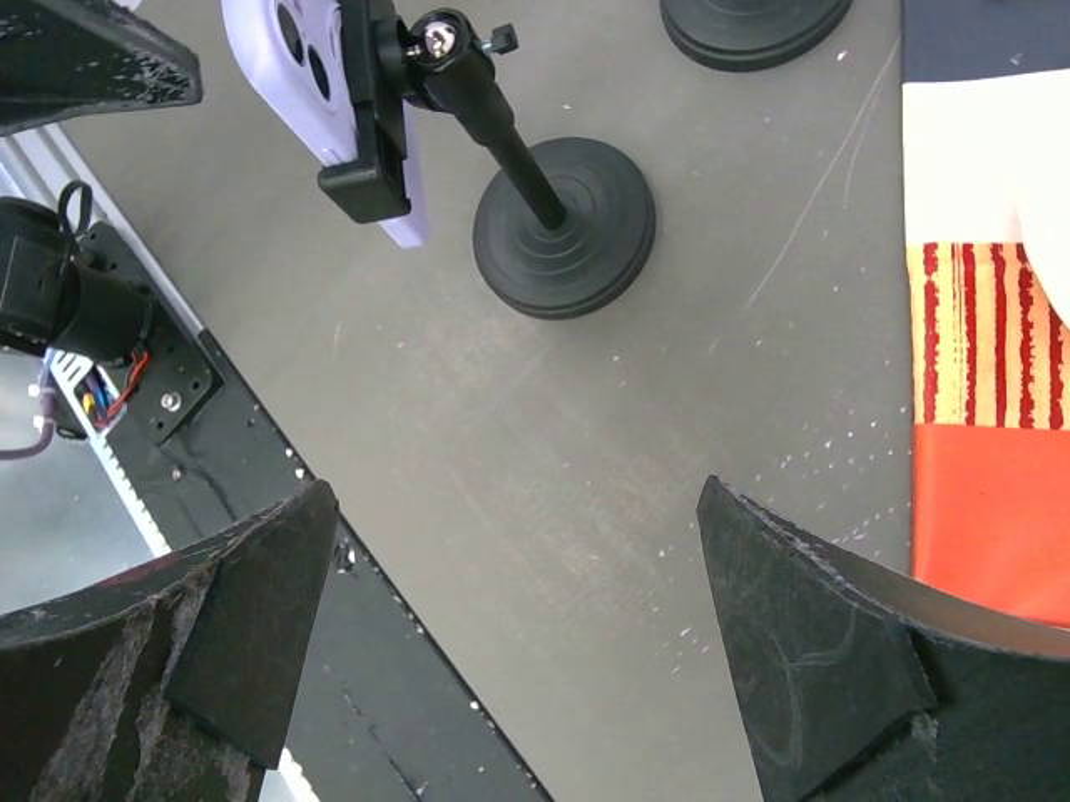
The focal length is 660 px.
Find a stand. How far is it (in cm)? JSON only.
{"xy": [726, 34], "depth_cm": 37.2}
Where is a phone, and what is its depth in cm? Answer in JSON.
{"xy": [285, 40], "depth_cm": 18.0}
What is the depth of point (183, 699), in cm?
8.2
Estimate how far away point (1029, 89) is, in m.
0.328
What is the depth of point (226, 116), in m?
0.513
